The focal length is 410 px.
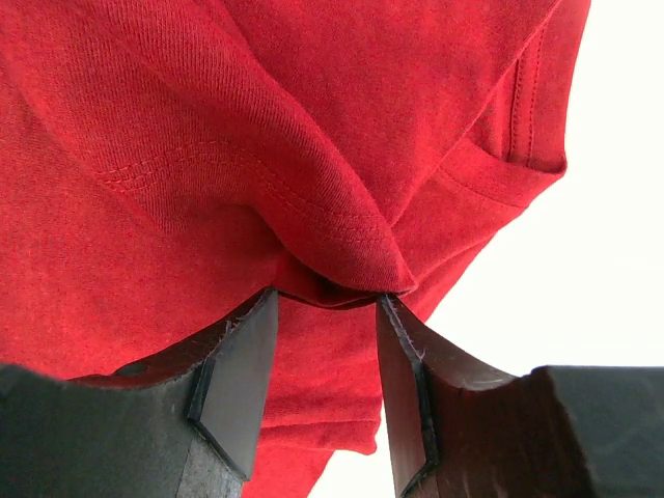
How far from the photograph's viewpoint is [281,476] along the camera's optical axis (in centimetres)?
22.5

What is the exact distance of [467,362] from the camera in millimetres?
81

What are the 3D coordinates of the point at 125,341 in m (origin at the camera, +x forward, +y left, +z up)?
(0.141, 0.075, -0.033)

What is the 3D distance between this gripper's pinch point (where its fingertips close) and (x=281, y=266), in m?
0.020

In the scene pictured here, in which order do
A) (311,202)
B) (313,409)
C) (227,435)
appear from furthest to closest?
(313,409), (311,202), (227,435)

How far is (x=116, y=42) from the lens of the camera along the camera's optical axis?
8.8 cm

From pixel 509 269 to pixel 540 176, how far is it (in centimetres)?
7.3

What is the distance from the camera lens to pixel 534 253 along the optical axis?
24.7 centimetres

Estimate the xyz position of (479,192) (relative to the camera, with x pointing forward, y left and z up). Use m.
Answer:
(0.187, -0.064, 0.025)

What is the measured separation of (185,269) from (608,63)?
0.715ft

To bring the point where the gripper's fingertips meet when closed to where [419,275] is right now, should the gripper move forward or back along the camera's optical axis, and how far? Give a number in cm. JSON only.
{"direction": "forward", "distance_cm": 4.3}

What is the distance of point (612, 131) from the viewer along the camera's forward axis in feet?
0.747

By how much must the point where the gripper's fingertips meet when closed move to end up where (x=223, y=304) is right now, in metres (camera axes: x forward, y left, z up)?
(0.004, 0.039, -0.003)

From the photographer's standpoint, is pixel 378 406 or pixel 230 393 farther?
pixel 378 406

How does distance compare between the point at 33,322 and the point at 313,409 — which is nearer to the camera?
the point at 33,322

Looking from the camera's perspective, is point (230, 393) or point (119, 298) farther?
point (119, 298)

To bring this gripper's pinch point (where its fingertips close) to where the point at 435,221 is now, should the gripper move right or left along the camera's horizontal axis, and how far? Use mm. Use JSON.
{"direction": "right", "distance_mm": 48}

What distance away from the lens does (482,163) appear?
7.14 inches

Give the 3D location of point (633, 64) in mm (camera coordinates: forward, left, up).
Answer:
(209, -152, 94)

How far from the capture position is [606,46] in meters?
0.192

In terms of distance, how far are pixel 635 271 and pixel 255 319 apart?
0.336m

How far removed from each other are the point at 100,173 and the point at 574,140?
0.219 metres

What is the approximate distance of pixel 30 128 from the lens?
0.101m

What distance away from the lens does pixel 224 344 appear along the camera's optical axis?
3.58 inches

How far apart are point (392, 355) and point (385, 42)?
10.0cm

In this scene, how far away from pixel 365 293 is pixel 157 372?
8.2 centimetres

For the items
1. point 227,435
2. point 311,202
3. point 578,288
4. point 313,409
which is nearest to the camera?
point 227,435
